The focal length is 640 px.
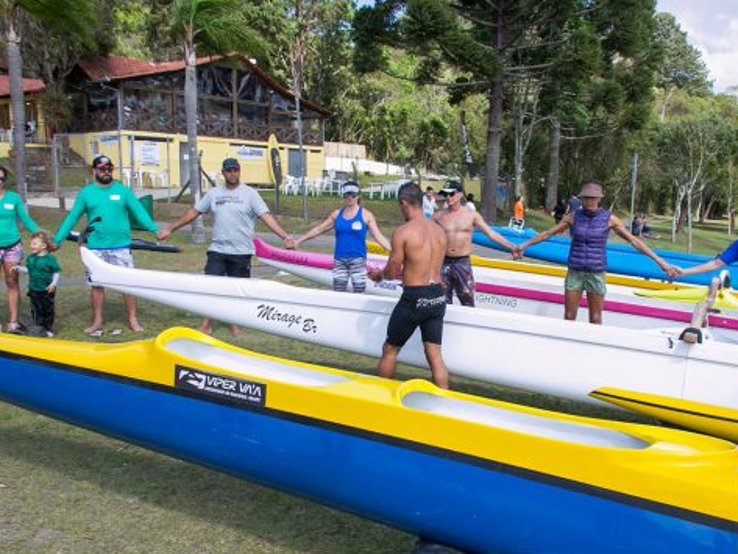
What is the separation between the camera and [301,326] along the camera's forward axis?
209 inches

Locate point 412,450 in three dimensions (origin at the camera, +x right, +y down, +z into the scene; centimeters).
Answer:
(18, 71, 263)

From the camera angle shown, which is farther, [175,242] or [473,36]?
[473,36]

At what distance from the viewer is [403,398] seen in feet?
9.74

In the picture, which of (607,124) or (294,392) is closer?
(294,392)

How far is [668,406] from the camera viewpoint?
352 cm

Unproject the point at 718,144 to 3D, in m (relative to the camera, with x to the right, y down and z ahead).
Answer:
(14.14, -5.36, 24.95)

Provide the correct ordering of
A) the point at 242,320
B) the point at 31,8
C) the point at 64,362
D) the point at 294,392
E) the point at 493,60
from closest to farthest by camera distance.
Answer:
the point at 294,392 < the point at 64,362 < the point at 242,320 < the point at 31,8 < the point at 493,60

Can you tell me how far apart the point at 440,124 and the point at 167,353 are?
129 feet

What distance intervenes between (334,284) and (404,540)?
142 inches

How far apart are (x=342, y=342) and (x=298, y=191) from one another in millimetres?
23270

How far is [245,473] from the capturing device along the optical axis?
3.10 m

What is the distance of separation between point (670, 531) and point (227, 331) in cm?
547

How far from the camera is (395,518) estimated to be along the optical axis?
2.75 metres

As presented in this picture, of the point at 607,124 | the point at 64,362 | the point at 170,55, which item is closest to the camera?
the point at 64,362

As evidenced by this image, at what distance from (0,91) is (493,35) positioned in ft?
76.4

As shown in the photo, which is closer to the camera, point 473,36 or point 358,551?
point 358,551

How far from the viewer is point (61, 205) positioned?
17.0 meters

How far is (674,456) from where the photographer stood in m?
2.28

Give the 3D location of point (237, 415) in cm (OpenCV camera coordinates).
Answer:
(-60, 64, 303)

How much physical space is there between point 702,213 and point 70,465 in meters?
46.0

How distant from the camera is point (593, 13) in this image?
62.7 feet

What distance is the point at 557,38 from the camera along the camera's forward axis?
19.7m
